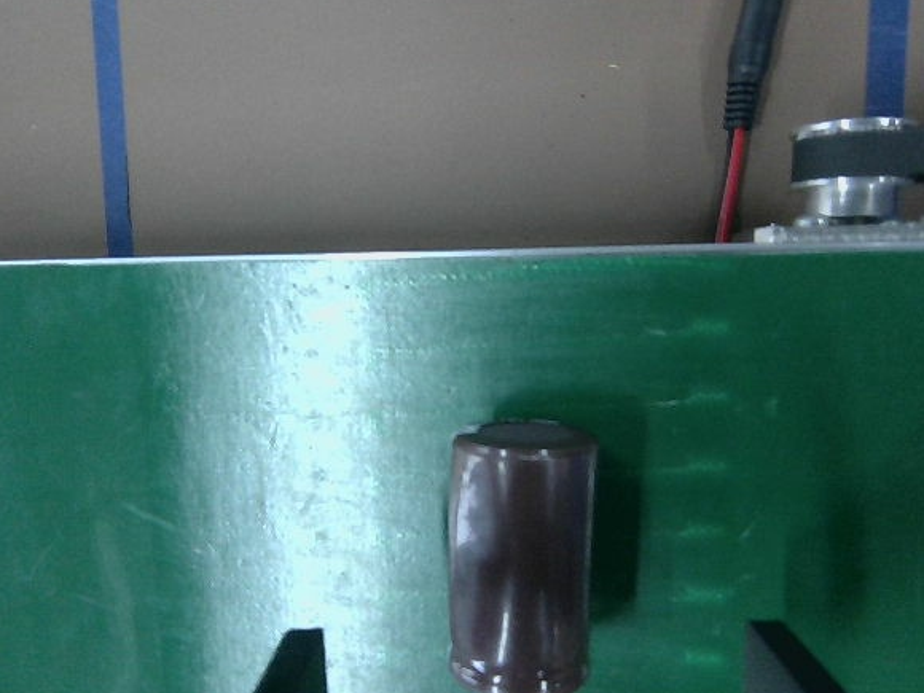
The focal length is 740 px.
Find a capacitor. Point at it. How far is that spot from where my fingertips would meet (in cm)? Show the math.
Where the fingertips would meet: at (531, 644), depth ≈ 16.0 cm
Capacitor: at (523, 480), depth ≈ 14.7 cm
Ahead = object depth − fingertip depth = 14.7 − 16.0 = -1.3 cm
Right of the fingertips ≈ -0.2 cm
Down from the fingertips ≈ -3.8 cm
Distance = √(ahead² + right² + down²) = √((-1.3)² + (-0.2)² + (-3.8)²) = 4.0 cm
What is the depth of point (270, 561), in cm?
19.0
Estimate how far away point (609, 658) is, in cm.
17.3
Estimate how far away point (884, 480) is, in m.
0.15
